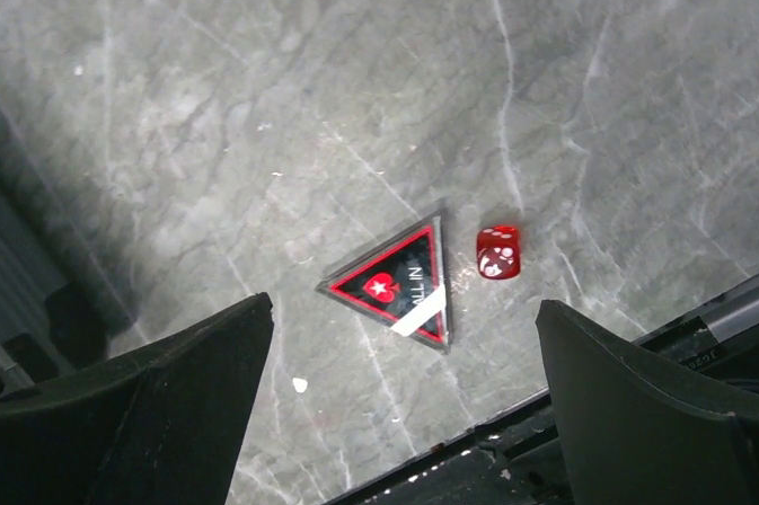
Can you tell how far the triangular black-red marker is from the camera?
In camera coordinates, the triangular black-red marker has a depth of 222 mm.
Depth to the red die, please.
The camera sees the red die at a depth of 199 mm.
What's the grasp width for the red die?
To grasp the red die, the gripper must open about 17 mm.
